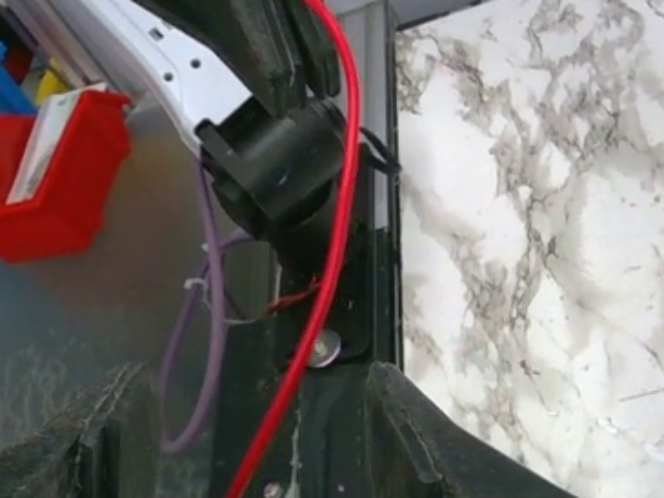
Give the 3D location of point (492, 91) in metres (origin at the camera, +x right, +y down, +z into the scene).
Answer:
(0.124, -0.122, 0.627)

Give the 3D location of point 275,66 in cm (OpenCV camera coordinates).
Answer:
(-1.1, -3.4, 14.8)

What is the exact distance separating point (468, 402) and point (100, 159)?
0.439m

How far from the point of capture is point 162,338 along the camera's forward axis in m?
0.603

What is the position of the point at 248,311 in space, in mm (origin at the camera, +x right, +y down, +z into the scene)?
(-63, 47, 584)

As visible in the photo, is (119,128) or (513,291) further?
(119,128)

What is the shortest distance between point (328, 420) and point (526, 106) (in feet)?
0.918

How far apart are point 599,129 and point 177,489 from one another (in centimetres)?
37.7

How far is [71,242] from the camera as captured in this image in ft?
2.313

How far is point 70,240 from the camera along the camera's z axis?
0.701 meters

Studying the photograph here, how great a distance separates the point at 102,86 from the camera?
0.786 meters

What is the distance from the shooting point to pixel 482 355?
1.595 feet

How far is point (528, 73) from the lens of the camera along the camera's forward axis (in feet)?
2.044

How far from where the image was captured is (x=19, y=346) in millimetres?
671

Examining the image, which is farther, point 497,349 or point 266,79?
point 497,349

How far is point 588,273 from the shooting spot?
0.491 m

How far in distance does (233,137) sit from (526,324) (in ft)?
0.691

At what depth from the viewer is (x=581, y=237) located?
0.510 m

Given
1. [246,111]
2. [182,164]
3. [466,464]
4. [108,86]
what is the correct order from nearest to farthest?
[466,464]
[246,111]
[182,164]
[108,86]

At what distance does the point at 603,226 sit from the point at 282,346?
0.224 meters

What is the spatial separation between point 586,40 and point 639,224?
186 millimetres

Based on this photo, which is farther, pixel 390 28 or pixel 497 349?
pixel 390 28

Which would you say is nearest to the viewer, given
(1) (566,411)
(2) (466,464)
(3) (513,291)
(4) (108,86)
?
(2) (466,464)
